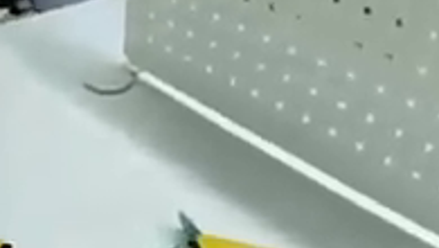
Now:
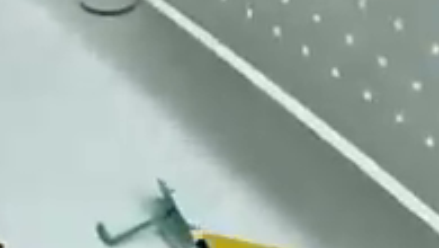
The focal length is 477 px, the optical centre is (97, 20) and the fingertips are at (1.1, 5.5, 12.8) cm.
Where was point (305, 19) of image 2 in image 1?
[284, 84]
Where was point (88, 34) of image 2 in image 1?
[96, 111]
